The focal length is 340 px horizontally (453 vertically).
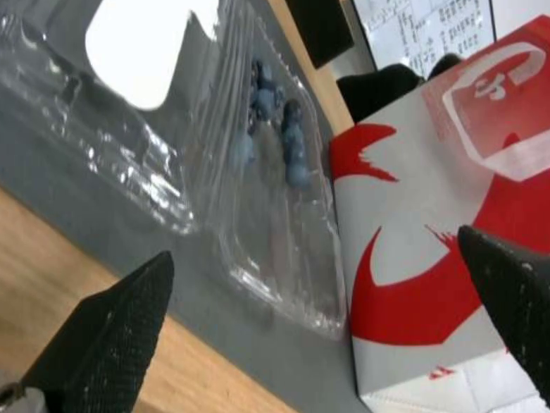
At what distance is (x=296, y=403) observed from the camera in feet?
0.69

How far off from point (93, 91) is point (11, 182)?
4.6cm

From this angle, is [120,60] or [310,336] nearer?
[120,60]

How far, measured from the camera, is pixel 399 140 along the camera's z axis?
41.1 cm

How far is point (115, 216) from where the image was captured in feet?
0.45

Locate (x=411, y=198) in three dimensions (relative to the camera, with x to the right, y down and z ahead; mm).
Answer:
(144, -6, 360)

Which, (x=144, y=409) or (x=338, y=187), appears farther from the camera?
(x=338, y=187)

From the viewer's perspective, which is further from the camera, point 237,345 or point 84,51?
point 237,345

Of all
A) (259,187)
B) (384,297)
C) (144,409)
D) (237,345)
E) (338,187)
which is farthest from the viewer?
(338,187)

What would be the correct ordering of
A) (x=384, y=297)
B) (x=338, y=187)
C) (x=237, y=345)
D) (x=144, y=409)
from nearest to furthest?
(x=144, y=409) < (x=237, y=345) < (x=384, y=297) < (x=338, y=187)

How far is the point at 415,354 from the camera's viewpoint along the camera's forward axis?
11.59 inches

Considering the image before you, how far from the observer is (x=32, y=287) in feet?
0.34

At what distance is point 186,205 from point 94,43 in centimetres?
6.5

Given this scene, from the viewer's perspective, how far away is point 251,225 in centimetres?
22.0

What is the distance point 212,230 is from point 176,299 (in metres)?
0.04

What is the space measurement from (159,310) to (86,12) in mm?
113

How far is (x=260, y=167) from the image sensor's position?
10.01 inches

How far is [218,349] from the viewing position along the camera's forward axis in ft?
0.54

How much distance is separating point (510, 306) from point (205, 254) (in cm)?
13.2

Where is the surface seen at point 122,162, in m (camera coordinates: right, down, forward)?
(-0.064, -0.014, 0.145)

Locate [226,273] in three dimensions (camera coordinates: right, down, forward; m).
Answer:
(-0.027, 0.028, 0.188)

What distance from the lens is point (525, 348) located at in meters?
0.09

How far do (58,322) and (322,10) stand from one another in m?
0.56
